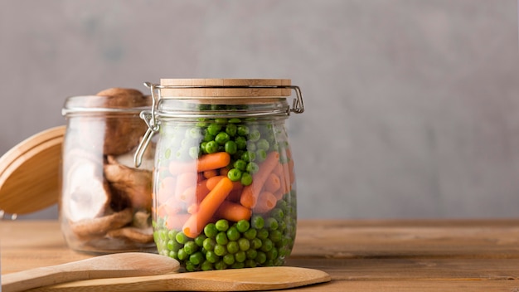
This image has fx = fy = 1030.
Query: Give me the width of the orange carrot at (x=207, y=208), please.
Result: 12 mm.
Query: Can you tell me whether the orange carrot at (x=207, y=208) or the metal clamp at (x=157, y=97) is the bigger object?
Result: The metal clamp.
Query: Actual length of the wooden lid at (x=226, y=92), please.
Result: 87 mm.
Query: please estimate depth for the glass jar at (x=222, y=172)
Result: 693 mm.
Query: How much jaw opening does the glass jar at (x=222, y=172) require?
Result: 105 mm.
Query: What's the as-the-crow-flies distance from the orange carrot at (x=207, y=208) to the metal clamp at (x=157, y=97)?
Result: 131 mm.
